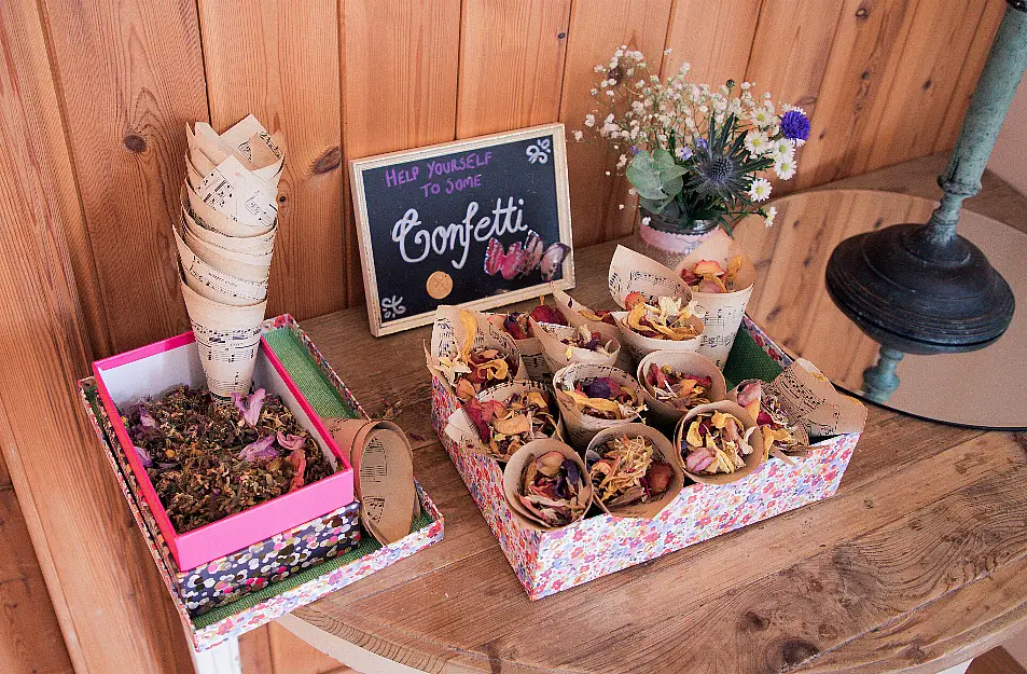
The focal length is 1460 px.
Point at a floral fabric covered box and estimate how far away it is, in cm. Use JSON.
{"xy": [675, 521], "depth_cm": 110.8}
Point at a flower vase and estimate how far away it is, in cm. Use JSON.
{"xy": [669, 238], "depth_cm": 132.8}
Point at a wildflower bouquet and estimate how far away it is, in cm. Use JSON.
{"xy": [693, 143], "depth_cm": 129.4}
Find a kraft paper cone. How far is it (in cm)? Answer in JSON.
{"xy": [721, 302], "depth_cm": 118.4}
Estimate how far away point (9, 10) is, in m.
1.048
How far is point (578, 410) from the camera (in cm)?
109.3
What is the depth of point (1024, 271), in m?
1.424
